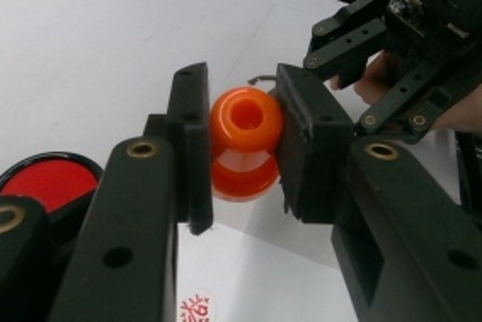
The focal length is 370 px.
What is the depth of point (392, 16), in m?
0.196
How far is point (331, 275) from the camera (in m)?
0.217
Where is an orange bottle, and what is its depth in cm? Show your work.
Location: (247, 118)
Edges: (246, 87), (246, 200)
Span in the image = 200 − 87 = 113 px
Real span ≈ 3.1 cm
Depth = focal length × real span ÷ span in the image = 370 × 3.1 ÷ 113 = 10.2 cm
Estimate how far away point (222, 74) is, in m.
0.328
